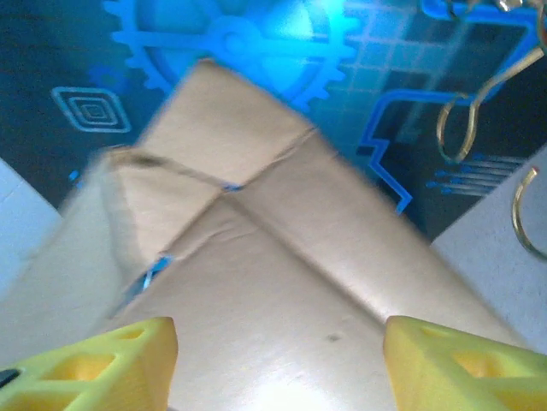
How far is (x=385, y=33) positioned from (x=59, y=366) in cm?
42.5

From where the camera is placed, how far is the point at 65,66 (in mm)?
435

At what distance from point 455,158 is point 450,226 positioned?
26.9 cm

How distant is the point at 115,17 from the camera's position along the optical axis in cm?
37.6

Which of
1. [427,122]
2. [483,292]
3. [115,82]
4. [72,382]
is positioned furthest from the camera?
[483,292]

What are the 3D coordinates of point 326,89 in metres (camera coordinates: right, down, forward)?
(0.071, -0.162, 0.454)

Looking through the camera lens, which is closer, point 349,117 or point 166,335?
point 166,335

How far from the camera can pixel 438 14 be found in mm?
357

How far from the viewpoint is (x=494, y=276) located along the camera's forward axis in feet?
2.058

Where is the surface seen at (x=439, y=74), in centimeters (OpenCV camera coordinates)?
(21.1, -17.1, 42.4)

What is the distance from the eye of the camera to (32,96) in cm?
48.2

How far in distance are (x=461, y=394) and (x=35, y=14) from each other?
0.508m

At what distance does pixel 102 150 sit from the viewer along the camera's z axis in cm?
58.6

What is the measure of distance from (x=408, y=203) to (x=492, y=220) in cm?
15.6

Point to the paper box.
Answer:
[282, 257]

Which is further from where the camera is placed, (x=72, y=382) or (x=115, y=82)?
(x=115, y=82)

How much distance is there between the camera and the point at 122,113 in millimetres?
506

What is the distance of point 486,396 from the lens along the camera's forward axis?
0.055 meters
